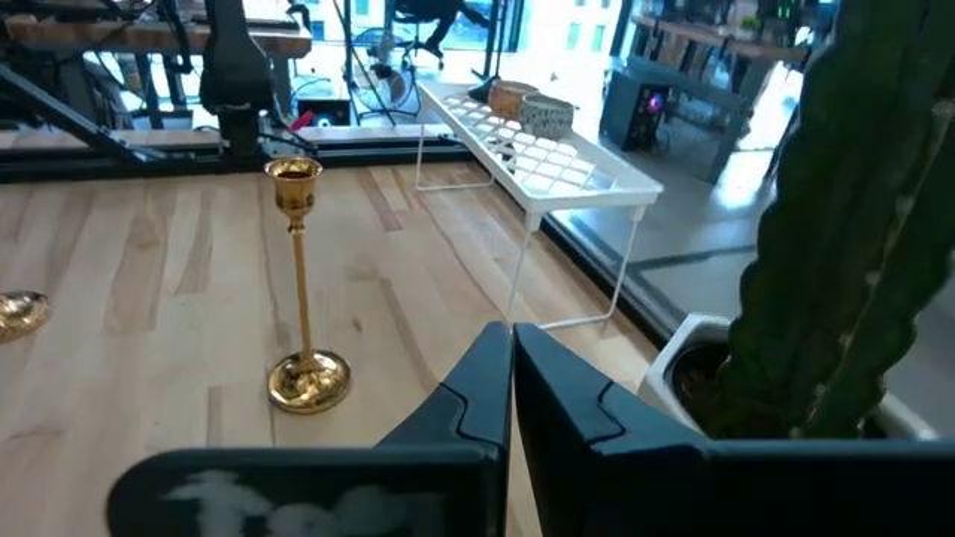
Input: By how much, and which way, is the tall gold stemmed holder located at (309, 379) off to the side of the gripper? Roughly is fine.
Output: About 14 cm to the left.
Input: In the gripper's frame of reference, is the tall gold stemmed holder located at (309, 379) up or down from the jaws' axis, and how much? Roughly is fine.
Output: It's 16 cm down.
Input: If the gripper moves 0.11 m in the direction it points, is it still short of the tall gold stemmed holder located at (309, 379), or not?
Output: Yes.
